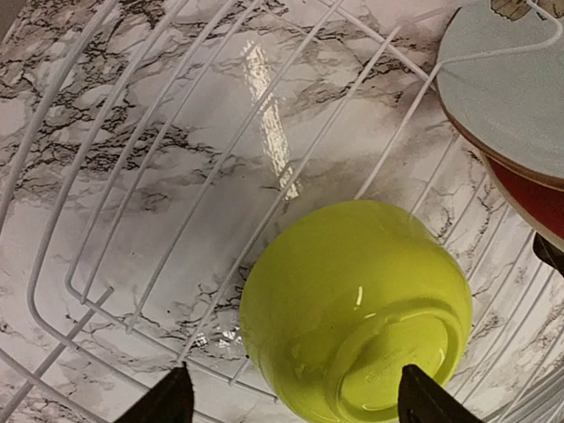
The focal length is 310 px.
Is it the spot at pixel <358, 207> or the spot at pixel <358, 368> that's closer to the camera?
the spot at pixel <358, 368>
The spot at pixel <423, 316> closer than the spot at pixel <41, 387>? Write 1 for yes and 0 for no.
1
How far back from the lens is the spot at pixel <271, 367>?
roughly 11.0 centimetres
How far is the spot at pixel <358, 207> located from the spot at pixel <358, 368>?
roughly 6.6 centimetres
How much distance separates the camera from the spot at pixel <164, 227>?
roughly 15.9 centimetres
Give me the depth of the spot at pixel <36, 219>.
roughly 14.9 centimetres
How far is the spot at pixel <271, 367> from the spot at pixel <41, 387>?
roughly 19.8 centimetres
